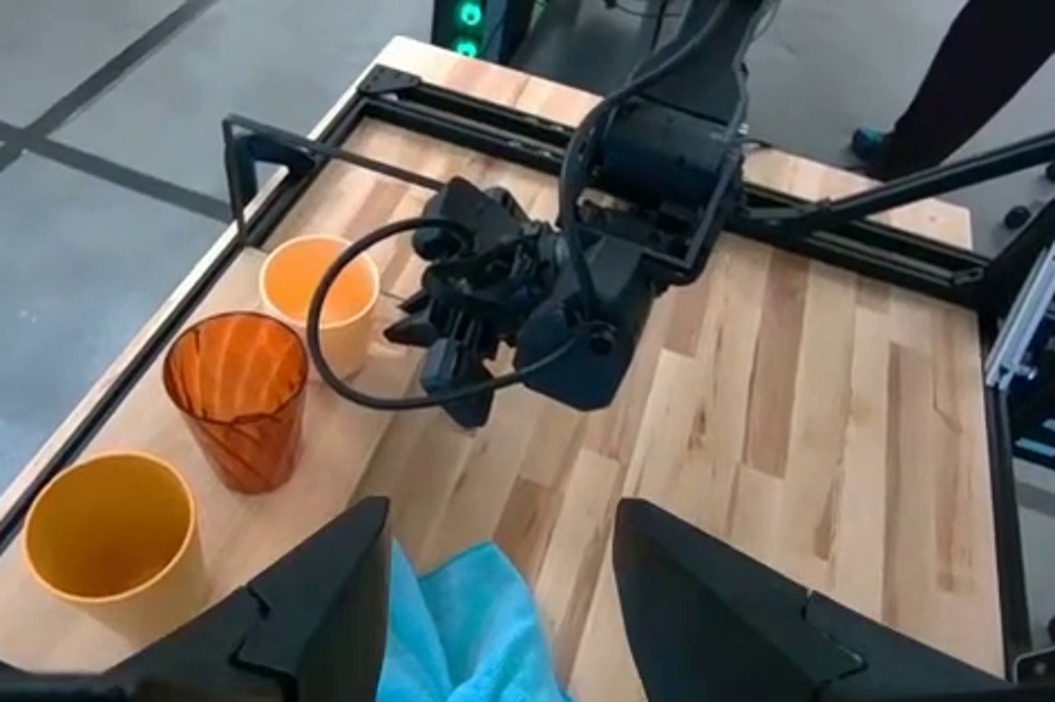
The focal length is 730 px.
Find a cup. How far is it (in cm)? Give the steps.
Position in the image: (233, 370)
Endpoints: (235, 314), (235, 490)
Size in the image = 490 - 314 = 176 px
True size: about 12.5 cm
Distance = focal length * true size / size in the image = 730 * 12.5 / 176 = 51.8 cm
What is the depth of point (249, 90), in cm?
232.7
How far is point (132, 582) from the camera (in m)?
0.459
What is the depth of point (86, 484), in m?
0.399
